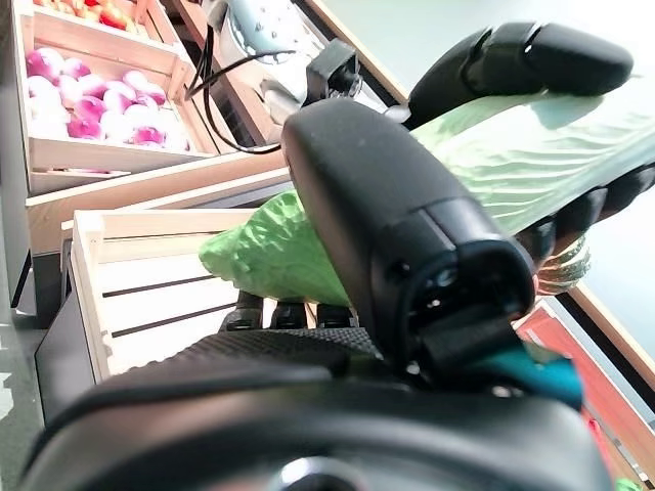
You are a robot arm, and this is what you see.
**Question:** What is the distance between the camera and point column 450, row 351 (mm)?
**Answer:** Close to 60 mm.

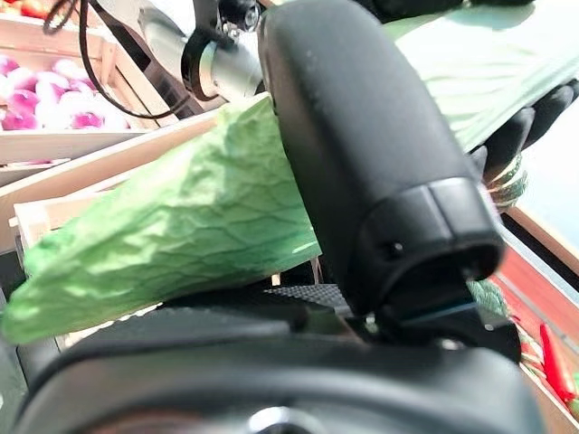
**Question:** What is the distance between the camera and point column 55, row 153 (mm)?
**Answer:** Close to 450 mm.

